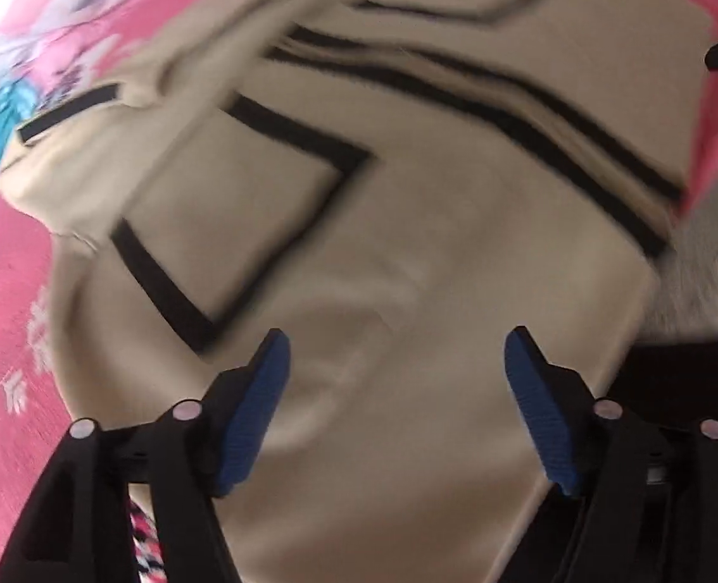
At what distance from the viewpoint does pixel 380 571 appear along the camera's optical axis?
0.424 ft

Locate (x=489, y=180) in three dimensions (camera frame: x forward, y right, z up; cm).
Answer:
(17.4, 6.2, 5.3)

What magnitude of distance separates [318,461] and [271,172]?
0.494ft

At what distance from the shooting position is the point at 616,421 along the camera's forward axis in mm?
67

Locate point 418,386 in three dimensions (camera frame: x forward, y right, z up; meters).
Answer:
(0.155, 0.023, -0.039)

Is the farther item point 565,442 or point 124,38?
point 124,38

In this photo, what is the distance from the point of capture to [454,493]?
0.14 m

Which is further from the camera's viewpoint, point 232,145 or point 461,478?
point 232,145

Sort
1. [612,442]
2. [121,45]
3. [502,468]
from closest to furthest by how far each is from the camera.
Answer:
1. [612,442]
2. [502,468]
3. [121,45]

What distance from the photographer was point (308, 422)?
0.518 feet

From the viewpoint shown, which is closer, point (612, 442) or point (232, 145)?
point (612, 442)

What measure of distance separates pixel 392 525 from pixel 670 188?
21.2 centimetres

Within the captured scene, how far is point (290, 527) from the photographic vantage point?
0.473 feet

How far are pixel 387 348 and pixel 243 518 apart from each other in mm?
103

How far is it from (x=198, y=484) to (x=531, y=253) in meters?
0.15

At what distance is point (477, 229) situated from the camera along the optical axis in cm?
16.9

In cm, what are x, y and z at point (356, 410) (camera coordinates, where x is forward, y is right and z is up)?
(15.8, -0.2, -5.0)

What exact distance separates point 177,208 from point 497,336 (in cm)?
19.0

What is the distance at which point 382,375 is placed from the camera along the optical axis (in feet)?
0.52

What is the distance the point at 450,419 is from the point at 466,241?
78mm

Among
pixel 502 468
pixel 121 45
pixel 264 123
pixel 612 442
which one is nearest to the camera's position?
pixel 612 442

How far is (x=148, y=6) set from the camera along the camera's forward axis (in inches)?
16.77

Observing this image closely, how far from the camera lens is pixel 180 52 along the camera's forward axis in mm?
262
